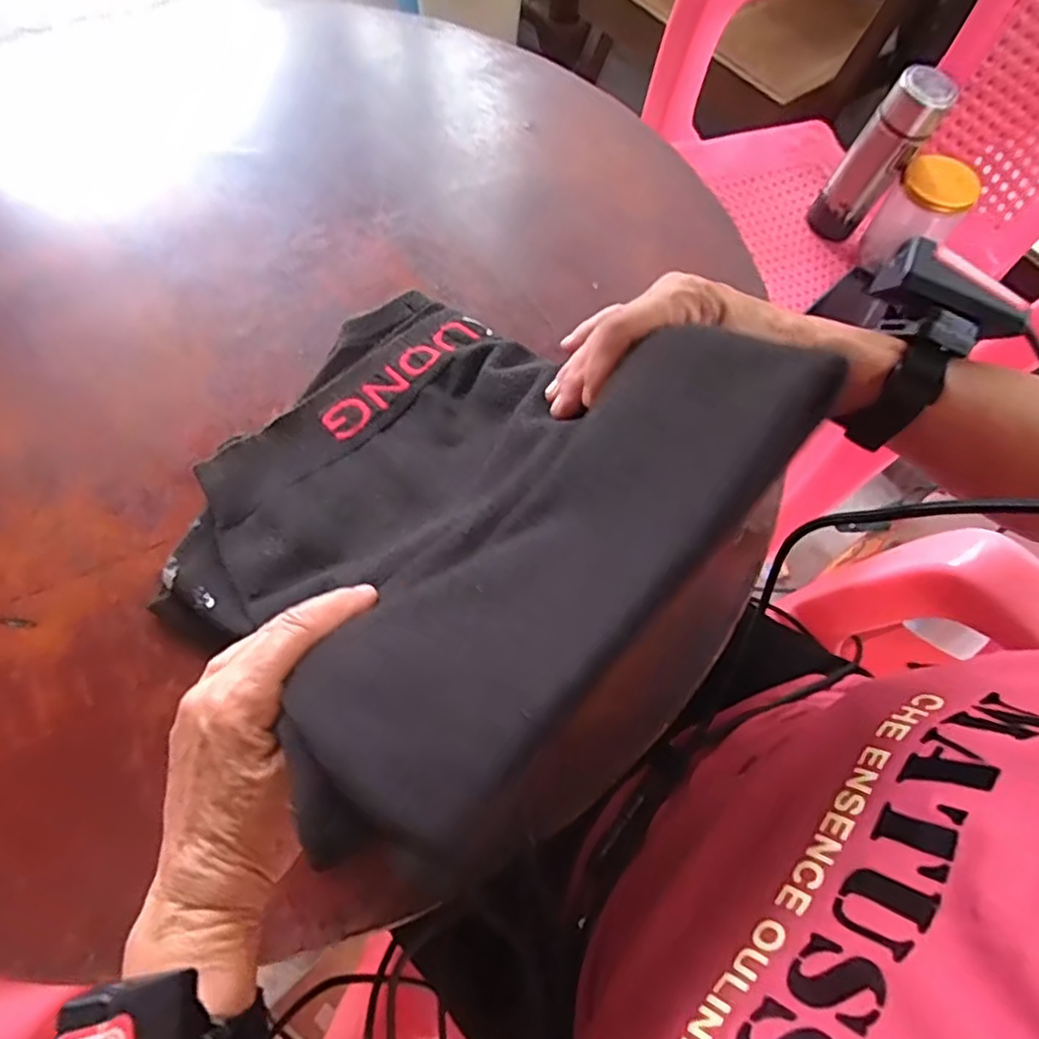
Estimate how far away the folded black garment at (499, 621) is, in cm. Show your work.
Edge pixels: (696, 328), (324, 867)
Physical span ≈ 34.0 cm
Apparent span = √((696 - 324)² + (867 - 328)²) = 655 px
Focal length ≈ 650 px
Distance = focal length · physical span / apparent span = 650 · 34.0 / 655 = 33.7 cm
